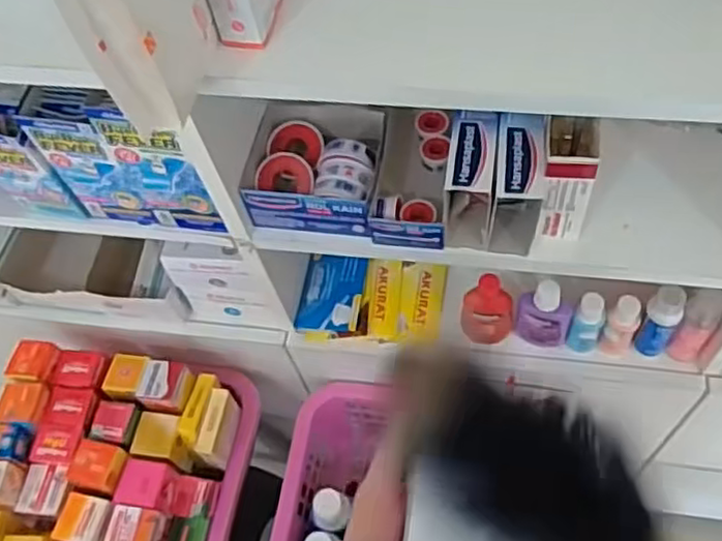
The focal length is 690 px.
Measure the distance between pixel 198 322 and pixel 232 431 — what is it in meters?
0.146

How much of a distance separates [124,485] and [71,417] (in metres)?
0.105

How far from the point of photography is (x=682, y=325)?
72.8 cm

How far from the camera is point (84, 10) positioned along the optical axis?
1.240 feet

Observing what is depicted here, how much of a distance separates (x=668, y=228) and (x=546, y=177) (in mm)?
155

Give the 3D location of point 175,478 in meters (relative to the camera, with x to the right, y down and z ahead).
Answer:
(-0.214, 0.239, 0.847)

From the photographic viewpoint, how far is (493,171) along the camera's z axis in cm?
56.2

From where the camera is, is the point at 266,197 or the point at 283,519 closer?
the point at 266,197

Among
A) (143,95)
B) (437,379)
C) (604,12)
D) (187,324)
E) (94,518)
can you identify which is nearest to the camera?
(437,379)

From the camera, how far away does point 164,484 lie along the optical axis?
2.743 feet

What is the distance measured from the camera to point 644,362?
31.17 inches

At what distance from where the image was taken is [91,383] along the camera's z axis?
86.4 centimetres

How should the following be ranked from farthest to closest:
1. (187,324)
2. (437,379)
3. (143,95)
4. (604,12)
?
(187,324) > (604,12) > (143,95) > (437,379)

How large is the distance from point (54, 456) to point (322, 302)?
34.4 centimetres

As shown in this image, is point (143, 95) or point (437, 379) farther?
point (143, 95)

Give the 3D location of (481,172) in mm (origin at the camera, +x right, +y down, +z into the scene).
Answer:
(100, -82, 561)

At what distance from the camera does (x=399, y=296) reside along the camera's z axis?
2.782 feet

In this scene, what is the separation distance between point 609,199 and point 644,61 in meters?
0.140

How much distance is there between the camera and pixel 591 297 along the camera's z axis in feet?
2.365

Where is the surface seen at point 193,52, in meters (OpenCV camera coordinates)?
(-0.111, -0.146, 0.455)

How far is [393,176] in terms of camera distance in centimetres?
69.1

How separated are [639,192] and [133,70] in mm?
466

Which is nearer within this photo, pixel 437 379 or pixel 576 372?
pixel 437 379
